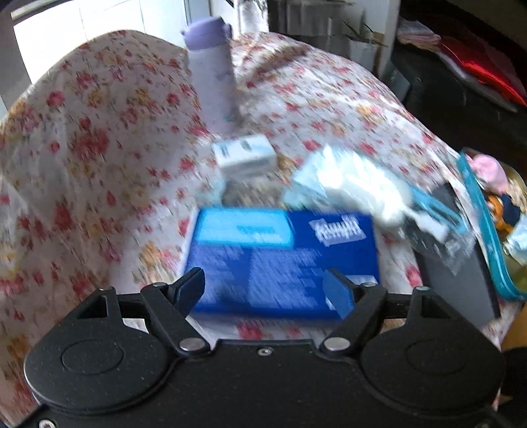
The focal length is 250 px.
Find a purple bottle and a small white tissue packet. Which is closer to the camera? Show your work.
Purple bottle: pixel (207, 38), depth: about 24.6 cm
Small white tissue packet: pixel (246, 156), depth: about 28.6 cm
Compare the depths: 24.6 < 28.6
Answer: purple bottle
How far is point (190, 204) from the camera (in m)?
0.28
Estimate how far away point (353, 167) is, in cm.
22.6
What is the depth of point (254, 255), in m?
0.18
